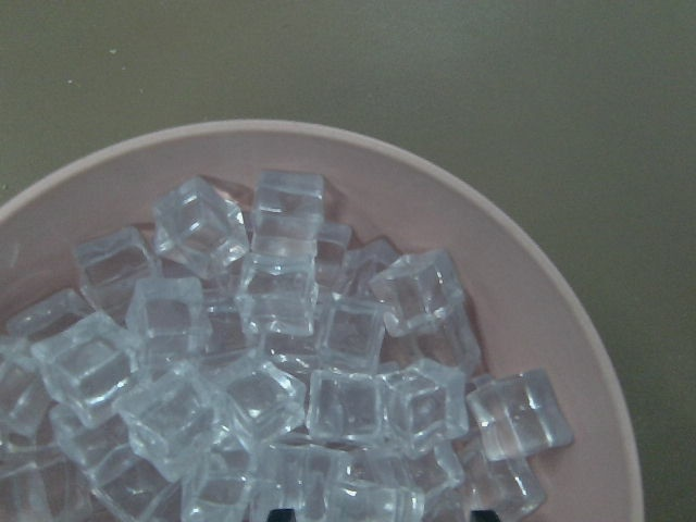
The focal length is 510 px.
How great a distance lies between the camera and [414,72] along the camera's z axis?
0.866ft

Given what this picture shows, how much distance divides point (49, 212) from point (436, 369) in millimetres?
131

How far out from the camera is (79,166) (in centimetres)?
13.8

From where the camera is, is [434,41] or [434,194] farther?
[434,41]

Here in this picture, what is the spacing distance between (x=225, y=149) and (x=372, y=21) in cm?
15.6

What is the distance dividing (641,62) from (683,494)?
0.223m

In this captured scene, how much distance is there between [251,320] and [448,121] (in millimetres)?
154

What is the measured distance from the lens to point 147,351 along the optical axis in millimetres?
159

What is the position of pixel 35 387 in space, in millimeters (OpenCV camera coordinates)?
(-95, 37, 152)

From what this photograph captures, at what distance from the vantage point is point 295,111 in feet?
0.834

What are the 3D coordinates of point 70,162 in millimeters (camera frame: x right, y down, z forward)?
(-132, -48, 239)

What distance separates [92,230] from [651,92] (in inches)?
11.16

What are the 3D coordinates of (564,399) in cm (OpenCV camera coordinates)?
(7.0, 4.4, 16.4)

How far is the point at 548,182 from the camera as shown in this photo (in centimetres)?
25.9

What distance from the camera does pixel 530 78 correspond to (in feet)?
0.884

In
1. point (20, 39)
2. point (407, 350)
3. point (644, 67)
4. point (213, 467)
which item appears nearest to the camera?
point (213, 467)

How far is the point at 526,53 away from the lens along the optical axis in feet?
0.892

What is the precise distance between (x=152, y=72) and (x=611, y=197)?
241 mm

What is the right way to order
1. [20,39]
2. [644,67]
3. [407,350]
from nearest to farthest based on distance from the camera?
[407,350] < [20,39] < [644,67]

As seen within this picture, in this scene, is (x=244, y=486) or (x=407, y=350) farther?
(x=407, y=350)

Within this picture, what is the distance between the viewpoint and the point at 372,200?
0.173 metres

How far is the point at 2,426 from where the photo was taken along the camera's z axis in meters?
0.150
